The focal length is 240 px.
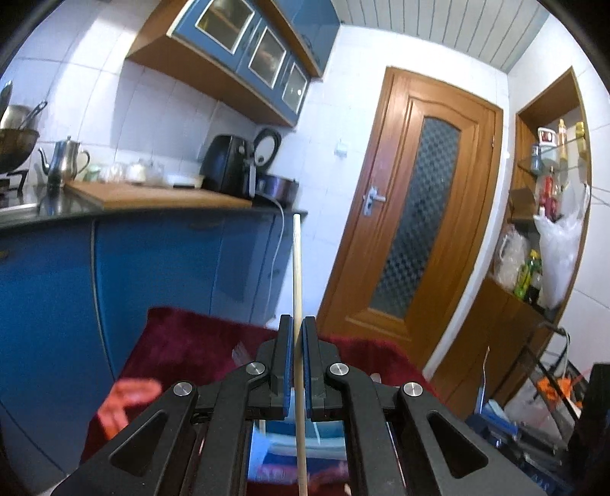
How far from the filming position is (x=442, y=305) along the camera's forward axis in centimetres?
128.0

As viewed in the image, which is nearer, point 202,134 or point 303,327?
point 303,327

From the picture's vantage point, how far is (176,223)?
22.01 inches

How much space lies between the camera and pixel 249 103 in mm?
1035

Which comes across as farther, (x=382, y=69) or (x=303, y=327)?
(x=382, y=69)

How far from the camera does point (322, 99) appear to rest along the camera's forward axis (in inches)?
50.97

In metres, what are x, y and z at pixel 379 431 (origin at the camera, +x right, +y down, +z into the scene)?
(0.022, 0.046, 0.049)

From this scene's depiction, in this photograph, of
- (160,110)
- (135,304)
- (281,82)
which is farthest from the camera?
(281,82)

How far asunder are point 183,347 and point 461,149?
162.0cm

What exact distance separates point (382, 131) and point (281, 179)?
2.272ft

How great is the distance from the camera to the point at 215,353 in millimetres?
368

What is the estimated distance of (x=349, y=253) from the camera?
140.9cm

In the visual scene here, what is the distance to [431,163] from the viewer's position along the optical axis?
116.0 centimetres

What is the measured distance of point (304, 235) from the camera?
1.510m

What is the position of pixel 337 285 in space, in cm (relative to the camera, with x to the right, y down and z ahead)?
(23.8, 15.7, 146.7)

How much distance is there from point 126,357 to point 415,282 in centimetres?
147.1

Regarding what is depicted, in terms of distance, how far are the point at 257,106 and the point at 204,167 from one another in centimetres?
46.3
